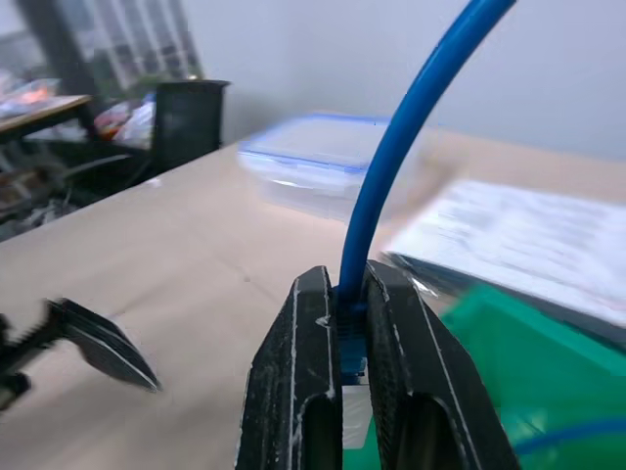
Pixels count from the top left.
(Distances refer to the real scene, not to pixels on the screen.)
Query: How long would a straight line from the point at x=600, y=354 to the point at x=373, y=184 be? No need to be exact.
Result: Approx. 18 cm.
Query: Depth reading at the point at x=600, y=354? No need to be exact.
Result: Approx. 18 cm.
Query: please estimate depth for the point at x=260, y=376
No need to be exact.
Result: Approx. 6 cm.
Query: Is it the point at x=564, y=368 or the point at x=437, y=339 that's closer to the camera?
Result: The point at x=437, y=339.
